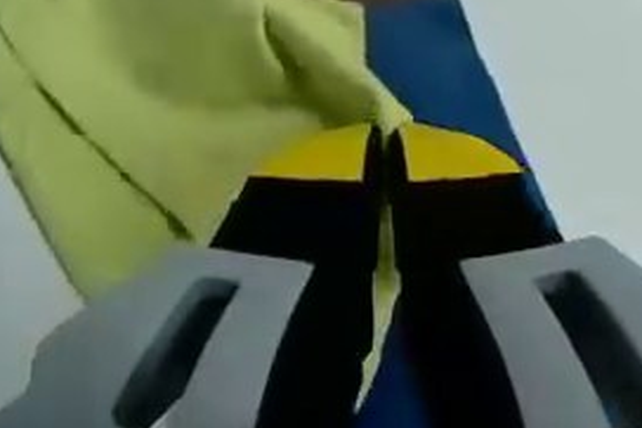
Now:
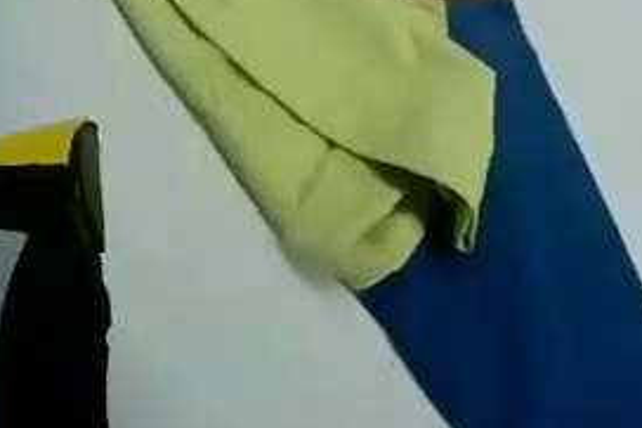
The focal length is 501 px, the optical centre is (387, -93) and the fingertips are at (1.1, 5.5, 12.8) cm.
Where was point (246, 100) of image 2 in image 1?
[61, 147]
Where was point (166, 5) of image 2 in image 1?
out of view
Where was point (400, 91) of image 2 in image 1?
[275, 141]
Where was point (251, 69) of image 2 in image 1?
[68, 105]
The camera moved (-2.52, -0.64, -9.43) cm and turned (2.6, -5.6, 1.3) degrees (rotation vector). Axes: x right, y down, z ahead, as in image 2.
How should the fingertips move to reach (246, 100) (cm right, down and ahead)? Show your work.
Same point in image 1: (61, 147)
Lens distortion: too large to triangulate
Depth by eye ~ 23.3 cm
Right of the camera ~ -7.1 cm
Down from the camera ~ 9.8 cm
From the fingertips = (right, down, depth) - fingertips = (-7.1, 9.8, 23.3) - (1.1, 5.5, 12.8) = (-8.2, 4.3, 10.5) cm
Is that point where the fingertips would close? no
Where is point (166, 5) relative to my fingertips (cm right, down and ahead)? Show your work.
Same point in image 1: out of view, so can't triangulate
Depth by eye ~ 26.1 cm
Right of the camera ~ -12.5 cm
Down from the camera ~ 5.6 cm
From the fingertips = (right, down, depth) - fingertips = (-12.5, 5.6, 26.1) - (1.1, 5.5, 12.8) = (-13.6, 0.1, 13.3) cm
Is that point where the fingertips would close? no
